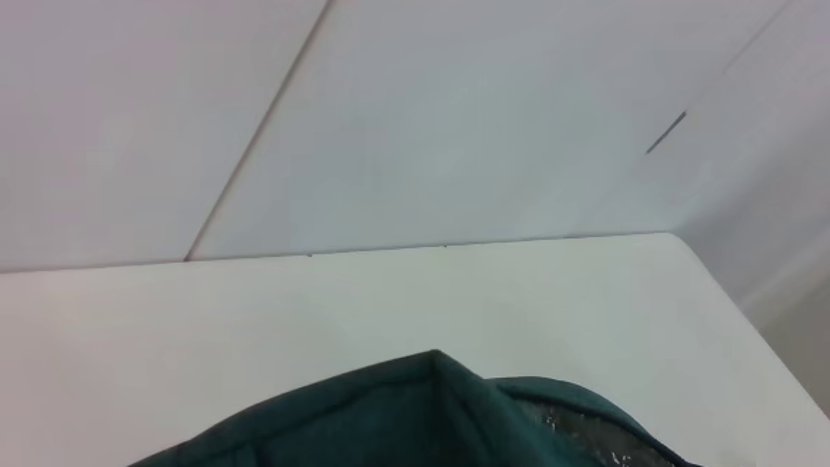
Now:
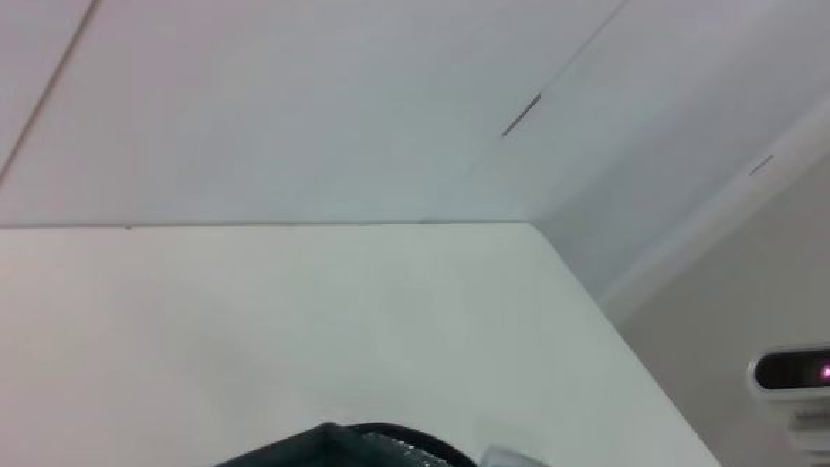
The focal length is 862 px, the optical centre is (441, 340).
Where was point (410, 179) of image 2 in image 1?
[556, 199]
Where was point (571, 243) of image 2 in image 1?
[713, 251]
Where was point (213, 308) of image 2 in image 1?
[381, 326]
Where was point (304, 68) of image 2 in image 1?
[465, 108]
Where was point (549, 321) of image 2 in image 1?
[693, 332]
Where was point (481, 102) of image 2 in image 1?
[627, 124]
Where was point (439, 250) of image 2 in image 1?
[582, 264]
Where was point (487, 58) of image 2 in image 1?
[634, 84]
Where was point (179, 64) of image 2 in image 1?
[359, 113]
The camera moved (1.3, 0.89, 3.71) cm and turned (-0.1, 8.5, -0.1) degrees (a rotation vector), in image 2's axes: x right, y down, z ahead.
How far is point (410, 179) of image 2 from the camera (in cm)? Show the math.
Match in image 1: (556, 199)
Lens distortion: small
With the camera's turn undone = (556, 199) rotated by (0.1, -8.5, 0.1) degrees = (428, 199)
Disparity in y = 199 − 179 = 20 px
Pixels from centre = 199 − 340 = -141 px
Depth = (focal length × move down − pixels from centre × move ahead) ÷ disparity = (862 × 0.89 − (-141) × 3.71) ÷ 20 = (767.18 − (-523.11)) ÷ 20 = 1290.29 ÷ 20 = 64.5 cm
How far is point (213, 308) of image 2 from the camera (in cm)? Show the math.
Match in image 1: (381, 326)
Lens distortion: small
With the camera's turn undone = (381, 326) rotated by (0.1, -8.5, 0.1) degrees = (250, 324)
Disparity in x = 250 − 213 = 37 px
Pixels from centre = 250 − 441 = -191 px
Depth = (focal length × move right − pixels from centre × move ahead) ÷ disparity = (862 × 1.3 − (-191) × 3.71) ÷ 37 = (1120.6 − (-708.61)) ÷ 37 = 1829.21 ÷ 37 = 49.4 cm
